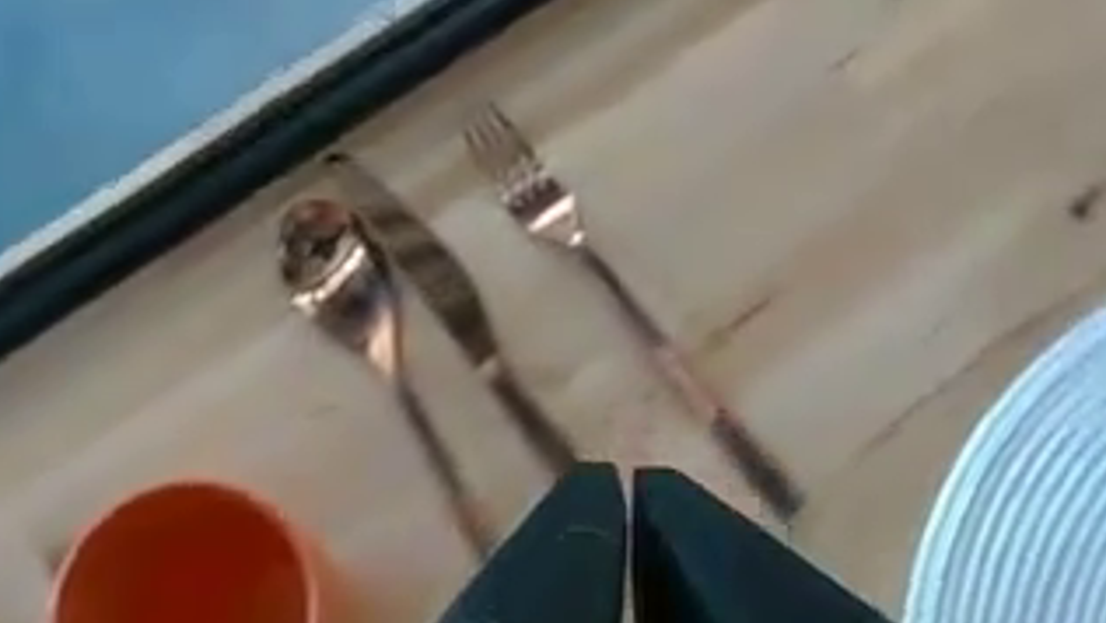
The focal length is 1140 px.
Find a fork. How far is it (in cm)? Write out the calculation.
Position in the image: (533, 194)
Opposite edges: (471, 124), (799, 506)
Size in pixels = √((799 − 471)² + (506 − 124)²) = 503 px
Real size ≈ 20.2 cm
Depth = focal length × real size / size in pixels = 1140 × 20.2 / 503 = 45.8 cm
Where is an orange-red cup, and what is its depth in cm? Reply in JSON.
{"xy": [201, 614], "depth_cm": 39.2}
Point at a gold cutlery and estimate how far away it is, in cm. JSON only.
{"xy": [404, 232], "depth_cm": 46.0}
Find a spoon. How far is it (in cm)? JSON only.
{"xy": [341, 285], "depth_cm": 45.4}
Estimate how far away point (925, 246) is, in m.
0.435
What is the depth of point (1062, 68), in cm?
45.3
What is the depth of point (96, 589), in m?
0.341
